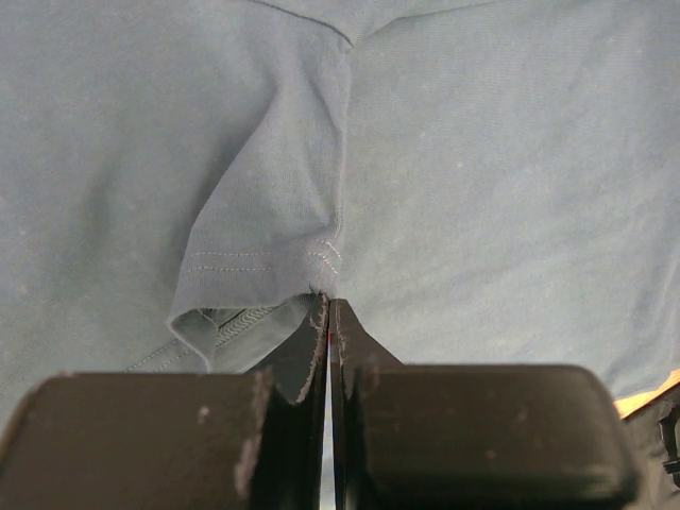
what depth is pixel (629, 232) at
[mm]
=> Approximately 265mm.
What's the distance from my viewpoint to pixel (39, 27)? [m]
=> Around 0.144m.
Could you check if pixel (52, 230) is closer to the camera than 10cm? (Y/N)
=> N.
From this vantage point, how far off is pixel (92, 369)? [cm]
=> Pixel (92, 369) sits about 17.4cm away.
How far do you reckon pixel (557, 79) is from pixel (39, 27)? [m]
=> Approximately 0.243m.
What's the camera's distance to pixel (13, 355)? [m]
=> Estimated at 0.161m.
